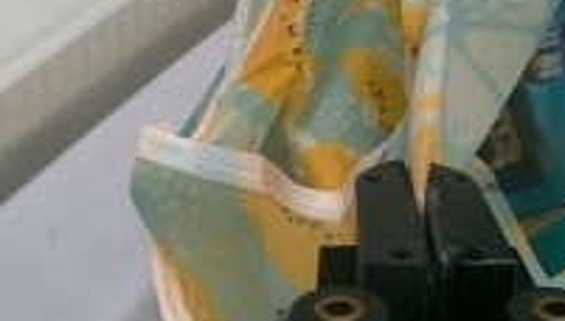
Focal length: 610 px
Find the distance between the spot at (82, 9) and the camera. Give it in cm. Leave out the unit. 23.4
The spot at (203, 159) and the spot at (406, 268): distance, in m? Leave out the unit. 0.064
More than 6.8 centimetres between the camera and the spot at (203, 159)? Yes
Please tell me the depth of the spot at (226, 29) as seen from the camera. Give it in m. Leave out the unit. 0.253
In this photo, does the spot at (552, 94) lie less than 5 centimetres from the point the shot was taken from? No
